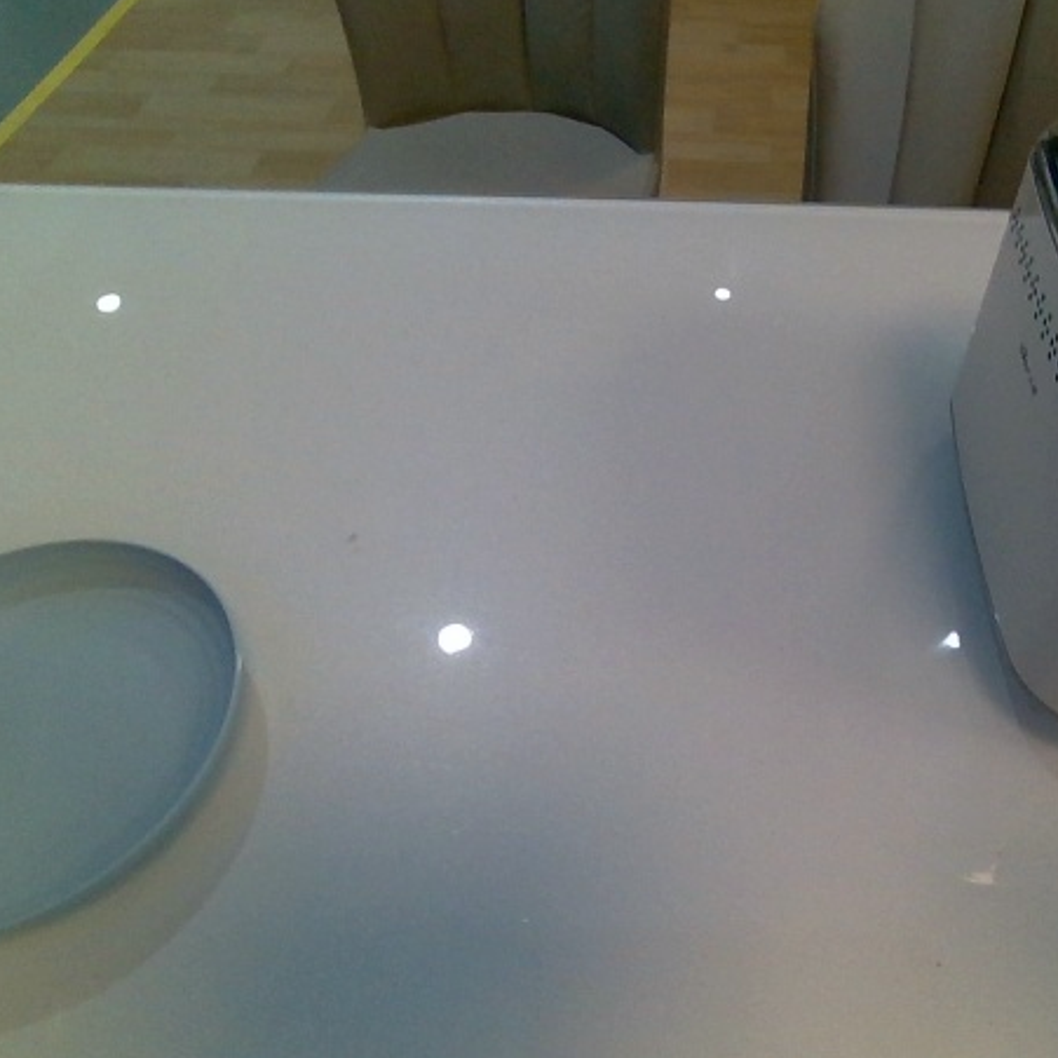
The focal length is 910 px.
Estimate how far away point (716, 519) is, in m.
0.527
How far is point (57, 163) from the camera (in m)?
2.076
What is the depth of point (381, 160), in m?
1.473
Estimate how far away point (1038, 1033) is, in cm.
37.1
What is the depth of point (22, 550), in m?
0.479
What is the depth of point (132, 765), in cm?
42.9
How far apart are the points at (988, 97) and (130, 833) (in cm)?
115.6
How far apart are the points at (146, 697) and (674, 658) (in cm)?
26.8
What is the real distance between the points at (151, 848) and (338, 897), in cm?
8.0
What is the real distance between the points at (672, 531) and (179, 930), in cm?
30.2
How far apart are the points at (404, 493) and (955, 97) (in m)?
0.887
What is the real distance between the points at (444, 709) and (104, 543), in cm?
20.9
